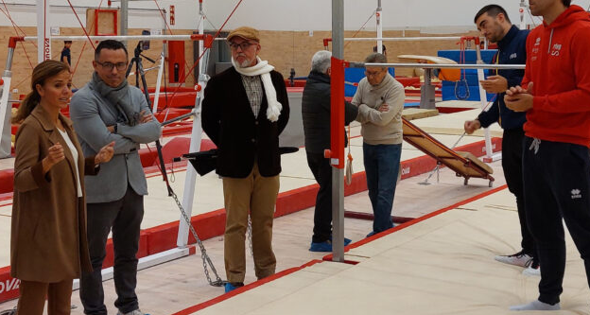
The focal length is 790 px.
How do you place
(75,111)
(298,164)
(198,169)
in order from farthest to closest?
(298,164) → (198,169) → (75,111)

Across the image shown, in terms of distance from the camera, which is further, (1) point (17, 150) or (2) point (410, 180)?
(2) point (410, 180)

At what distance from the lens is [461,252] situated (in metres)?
4.54

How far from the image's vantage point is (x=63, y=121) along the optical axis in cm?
334

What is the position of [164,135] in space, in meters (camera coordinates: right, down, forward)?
(-2.00, -0.33, 12.12)

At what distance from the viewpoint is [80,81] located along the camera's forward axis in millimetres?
17174

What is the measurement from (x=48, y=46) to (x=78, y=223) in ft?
4.62

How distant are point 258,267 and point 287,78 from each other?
53.0 feet

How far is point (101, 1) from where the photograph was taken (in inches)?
636

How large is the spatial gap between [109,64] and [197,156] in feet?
2.89

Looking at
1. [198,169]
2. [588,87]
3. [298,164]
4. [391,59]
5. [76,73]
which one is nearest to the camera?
[588,87]

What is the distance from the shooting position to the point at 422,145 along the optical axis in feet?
24.6

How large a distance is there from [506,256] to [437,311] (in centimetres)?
103

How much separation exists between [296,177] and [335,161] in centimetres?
368

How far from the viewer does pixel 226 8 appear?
20.4 metres

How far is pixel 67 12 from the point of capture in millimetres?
16865

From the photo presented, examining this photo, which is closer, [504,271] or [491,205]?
[504,271]

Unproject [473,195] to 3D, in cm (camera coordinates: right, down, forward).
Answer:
(180, 38, 794)

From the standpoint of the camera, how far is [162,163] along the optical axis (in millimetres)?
4648

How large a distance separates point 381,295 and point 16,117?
1.82 meters

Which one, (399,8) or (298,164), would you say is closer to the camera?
(298,164)

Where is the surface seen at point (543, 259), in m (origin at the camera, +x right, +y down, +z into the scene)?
(1.06, 0.44, 3.35)

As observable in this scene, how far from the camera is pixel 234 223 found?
4.47m
